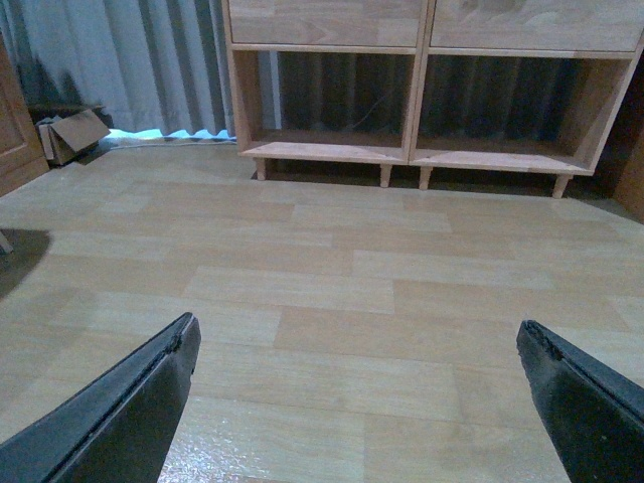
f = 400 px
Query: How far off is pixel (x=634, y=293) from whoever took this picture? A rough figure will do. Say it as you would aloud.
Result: nine hundred forty-nine millimetres
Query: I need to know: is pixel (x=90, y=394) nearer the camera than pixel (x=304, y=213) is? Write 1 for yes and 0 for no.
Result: 1
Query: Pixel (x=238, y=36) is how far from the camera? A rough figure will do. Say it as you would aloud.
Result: one thousand one hundred eighty-one millimetres
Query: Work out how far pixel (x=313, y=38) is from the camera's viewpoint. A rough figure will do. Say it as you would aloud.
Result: one thousand one hundred fifty-six millimetres
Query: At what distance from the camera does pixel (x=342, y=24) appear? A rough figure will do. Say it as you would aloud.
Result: one thousand one hundred thirty-one millimetres
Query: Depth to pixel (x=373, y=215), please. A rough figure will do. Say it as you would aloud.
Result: one thousand two hundred sixty-one millimetres
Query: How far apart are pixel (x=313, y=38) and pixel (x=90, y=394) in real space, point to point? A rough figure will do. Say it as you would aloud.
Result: one thousand two hundred fifty-six millimetres
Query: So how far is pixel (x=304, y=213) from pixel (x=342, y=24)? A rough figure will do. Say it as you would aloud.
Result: five hundred fifty-four millimetres
